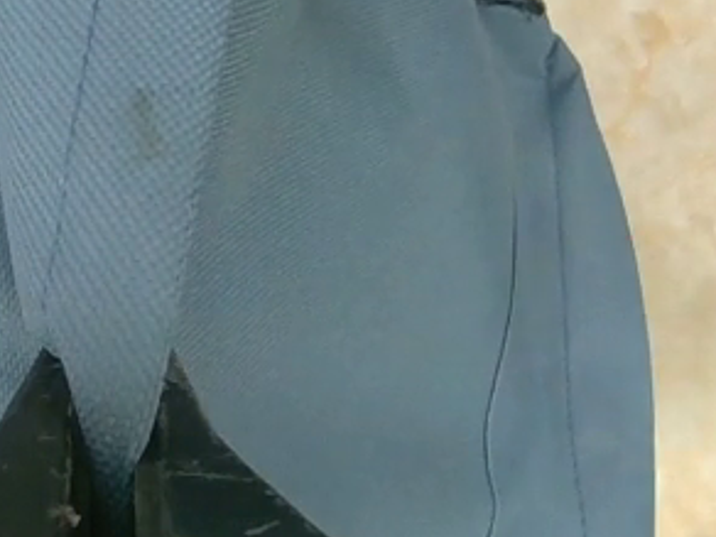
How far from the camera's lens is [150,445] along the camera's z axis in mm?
103

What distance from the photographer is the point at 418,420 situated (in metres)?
0.227

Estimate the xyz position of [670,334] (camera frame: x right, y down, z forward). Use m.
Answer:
(0.132, 0.028, 0.506)

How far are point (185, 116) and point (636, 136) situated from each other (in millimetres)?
431

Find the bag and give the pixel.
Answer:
(334, 190)

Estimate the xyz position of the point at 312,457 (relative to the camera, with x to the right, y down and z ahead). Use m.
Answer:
(-0.009, 0.033, 0.191)

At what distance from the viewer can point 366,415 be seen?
0.208 m

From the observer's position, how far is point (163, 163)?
4.54 inches

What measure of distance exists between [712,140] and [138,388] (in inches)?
17.62

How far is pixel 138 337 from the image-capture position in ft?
0.363

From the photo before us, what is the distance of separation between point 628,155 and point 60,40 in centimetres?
43.0

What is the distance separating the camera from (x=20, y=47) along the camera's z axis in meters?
0.121

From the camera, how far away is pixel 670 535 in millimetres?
493

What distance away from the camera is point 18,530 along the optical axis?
0.079m
